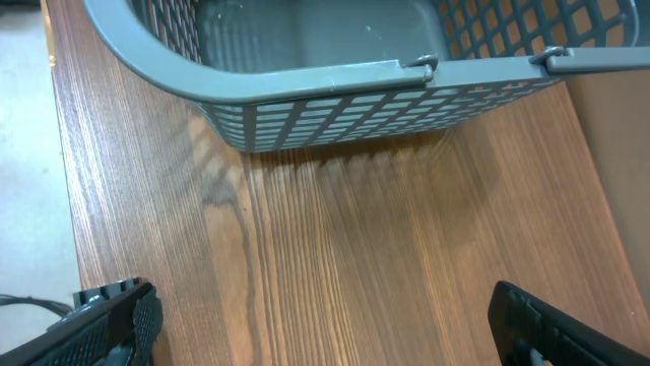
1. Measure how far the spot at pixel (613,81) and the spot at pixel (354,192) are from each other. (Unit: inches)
18.9
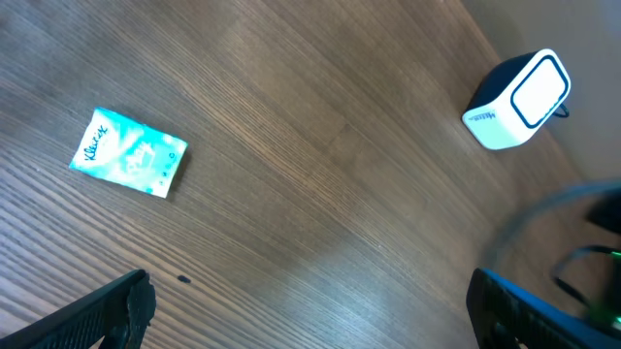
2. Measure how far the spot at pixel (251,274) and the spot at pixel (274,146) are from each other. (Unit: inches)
5.4
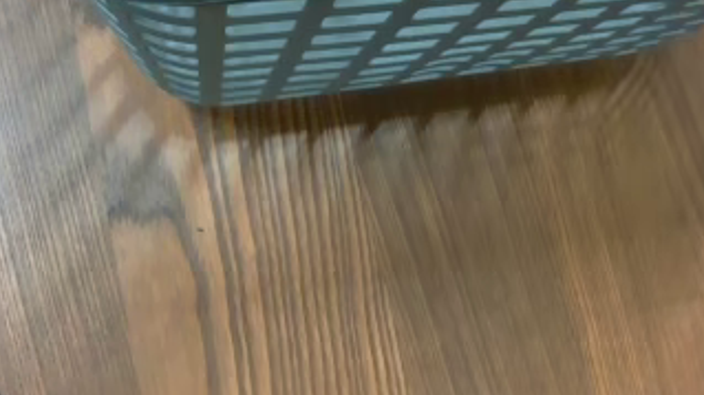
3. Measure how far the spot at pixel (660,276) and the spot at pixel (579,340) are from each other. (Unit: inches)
3.0
